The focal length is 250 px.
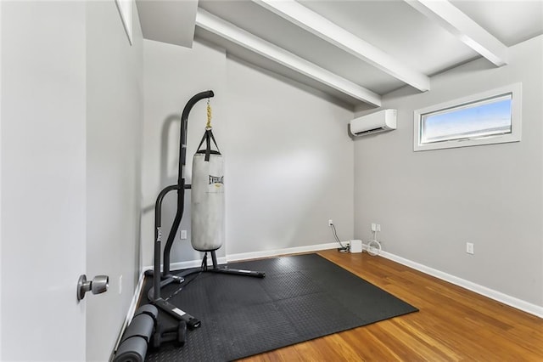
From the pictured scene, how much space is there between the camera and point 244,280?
111 inches

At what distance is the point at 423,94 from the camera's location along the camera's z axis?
3236mm

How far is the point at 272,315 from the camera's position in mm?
2117

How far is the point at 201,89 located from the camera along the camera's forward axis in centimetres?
326

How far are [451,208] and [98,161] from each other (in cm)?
345

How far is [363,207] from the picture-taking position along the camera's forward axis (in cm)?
420

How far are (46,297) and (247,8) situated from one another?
9.75 feet

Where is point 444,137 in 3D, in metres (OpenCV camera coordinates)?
(2.13, -0.54, 3.03)

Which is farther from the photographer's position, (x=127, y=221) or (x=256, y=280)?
(x=256, y=280)

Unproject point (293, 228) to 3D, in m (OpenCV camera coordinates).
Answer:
(0.36, 0.76, 3.96)

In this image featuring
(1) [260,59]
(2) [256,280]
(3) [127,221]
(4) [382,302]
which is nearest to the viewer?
(3) [127,221]

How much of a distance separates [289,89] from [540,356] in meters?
3.81

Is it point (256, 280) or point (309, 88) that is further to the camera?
point (309, 88)

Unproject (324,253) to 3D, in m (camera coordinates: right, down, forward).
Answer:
(0.85, 1.17, 3.96)

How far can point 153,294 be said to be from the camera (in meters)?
2.25

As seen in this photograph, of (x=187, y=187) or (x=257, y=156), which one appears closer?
(x=187, y=187)

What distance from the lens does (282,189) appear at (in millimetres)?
3887

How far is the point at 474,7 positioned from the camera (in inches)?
81.0

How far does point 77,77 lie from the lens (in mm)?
633

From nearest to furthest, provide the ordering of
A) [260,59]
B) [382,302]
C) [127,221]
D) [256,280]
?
[127,221], [382,302], [256,280], [260,59]

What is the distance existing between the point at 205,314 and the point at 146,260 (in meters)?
1.33

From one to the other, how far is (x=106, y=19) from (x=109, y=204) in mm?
1005

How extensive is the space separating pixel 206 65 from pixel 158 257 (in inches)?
97.7
